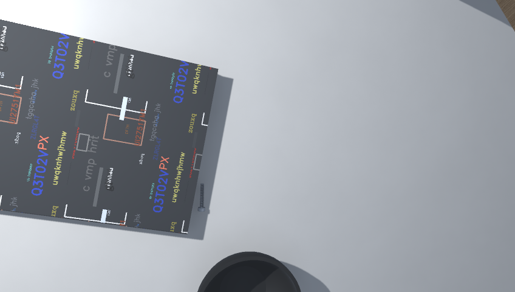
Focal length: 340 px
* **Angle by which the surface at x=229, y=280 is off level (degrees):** 0
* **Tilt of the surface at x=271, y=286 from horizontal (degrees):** 37
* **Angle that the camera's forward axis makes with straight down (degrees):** 11
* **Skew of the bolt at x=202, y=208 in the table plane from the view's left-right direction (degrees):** 88
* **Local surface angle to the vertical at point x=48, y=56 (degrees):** 90
